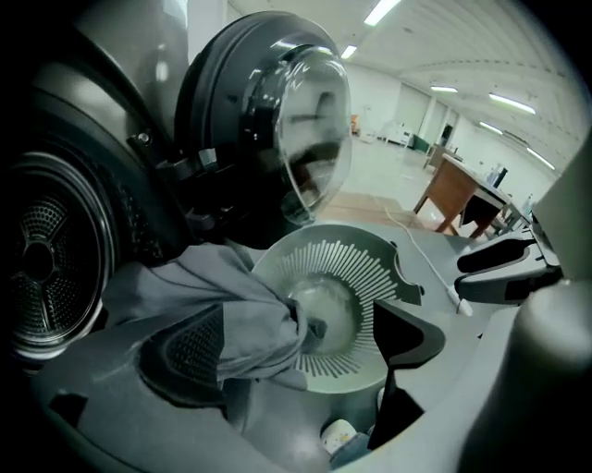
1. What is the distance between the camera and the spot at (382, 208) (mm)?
1094
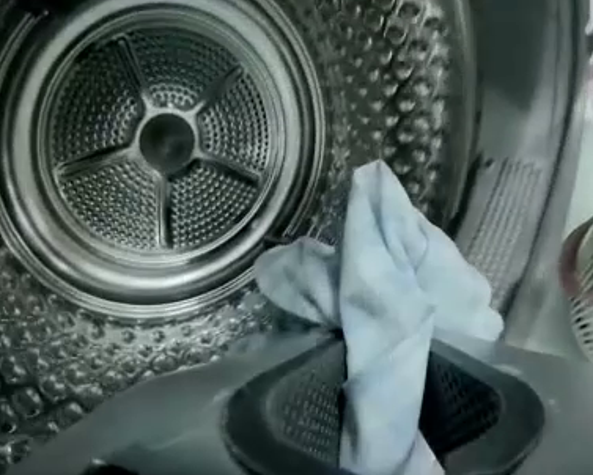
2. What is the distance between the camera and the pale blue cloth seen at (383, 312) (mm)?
86
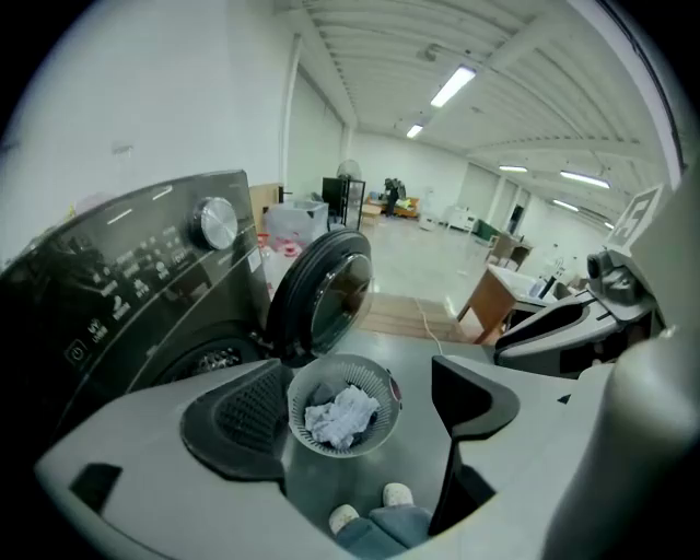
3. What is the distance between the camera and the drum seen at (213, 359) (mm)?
199
